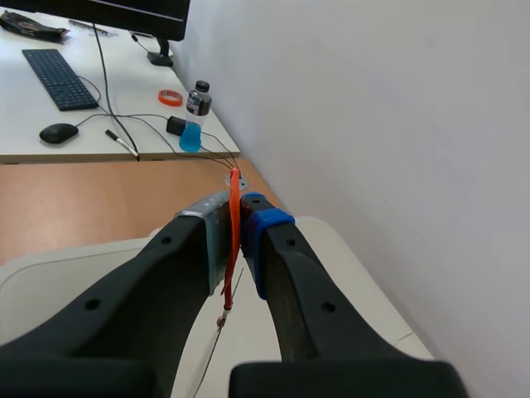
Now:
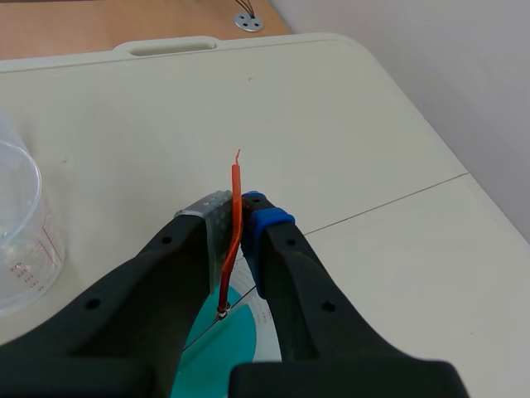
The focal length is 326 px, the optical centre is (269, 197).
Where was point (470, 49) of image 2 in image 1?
[406, 230]
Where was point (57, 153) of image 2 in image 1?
hidden
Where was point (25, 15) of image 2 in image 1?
[57, 174]
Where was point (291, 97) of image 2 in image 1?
hidden
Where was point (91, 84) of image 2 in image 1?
hidden
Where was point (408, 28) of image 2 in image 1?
[361, 207]
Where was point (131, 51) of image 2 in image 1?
hidden
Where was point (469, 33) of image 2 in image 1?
[404, 219]
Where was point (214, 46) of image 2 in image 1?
hidden
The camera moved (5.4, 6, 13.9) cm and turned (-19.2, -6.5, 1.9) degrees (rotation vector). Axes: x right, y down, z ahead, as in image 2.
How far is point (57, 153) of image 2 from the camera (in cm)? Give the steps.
Match in image 1: hidden, so can't triangulate
Depth by eye ~ 28.5 cm
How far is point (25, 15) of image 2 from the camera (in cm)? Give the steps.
Match in image 1: (57, 174)
Lens distortion: small
With the camera's turn undone = (57, 174) rotated by (19.2, 6.5, -1.9) degrees = (90, 69)
Shift in x = 90 - 25 = 65 px
Pixels from centre = 90 - 269 = -179 px
Depth = (focal length * move right - pixels from centre * move ahead) / shift = (326 * 5.4 - (-179) * 13.9) / 65 = (1760.4 - (-2488.1)) / 65 = 4248.5 / 65 = 65.4 cm
